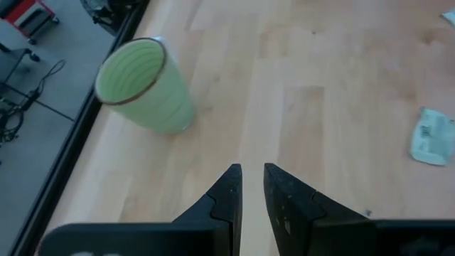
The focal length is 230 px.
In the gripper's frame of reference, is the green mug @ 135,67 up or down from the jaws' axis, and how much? Up 32 millimetres.
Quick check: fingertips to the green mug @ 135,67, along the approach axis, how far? 190 millimetres.
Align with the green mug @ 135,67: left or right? Left.
